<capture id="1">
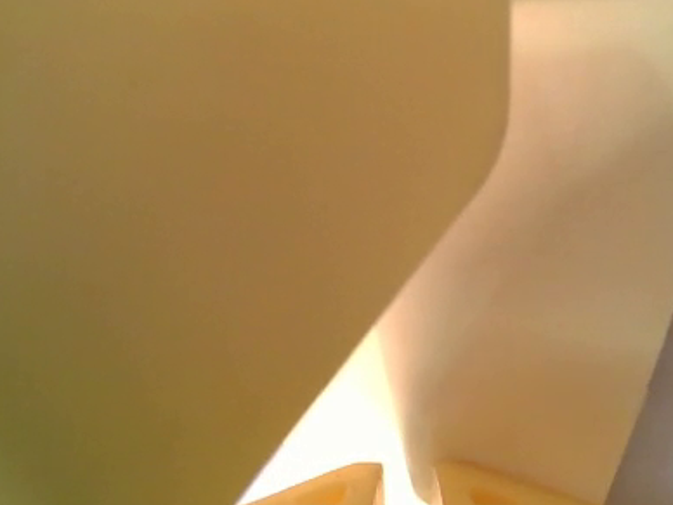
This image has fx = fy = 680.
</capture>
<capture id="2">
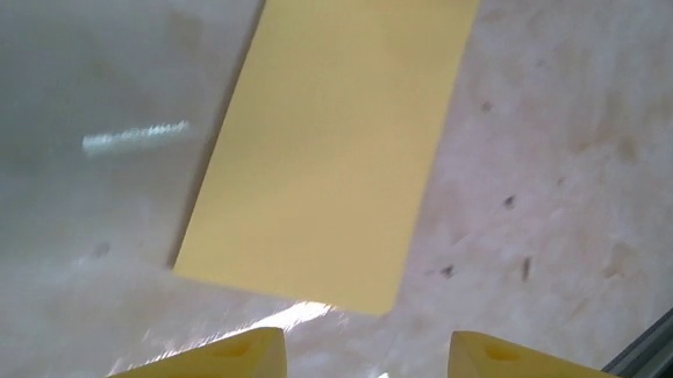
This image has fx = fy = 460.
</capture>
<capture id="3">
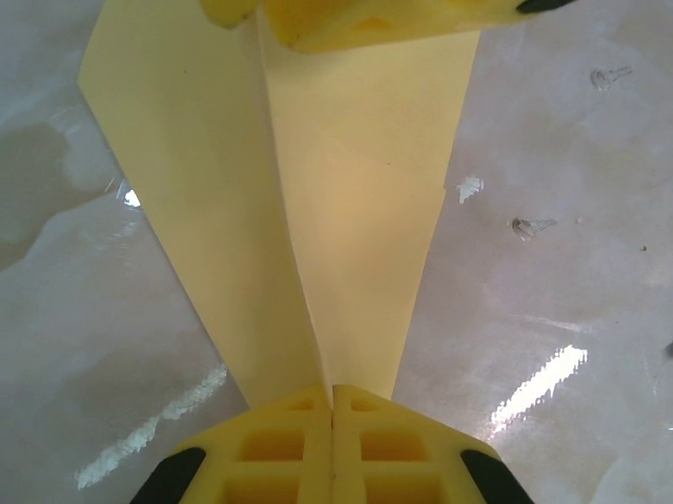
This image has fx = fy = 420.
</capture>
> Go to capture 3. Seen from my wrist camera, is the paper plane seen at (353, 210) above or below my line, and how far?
Shift 3.6 cm up to line up.
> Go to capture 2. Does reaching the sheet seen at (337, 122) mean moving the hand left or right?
Left!
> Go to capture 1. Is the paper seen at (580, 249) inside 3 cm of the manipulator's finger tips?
Nope
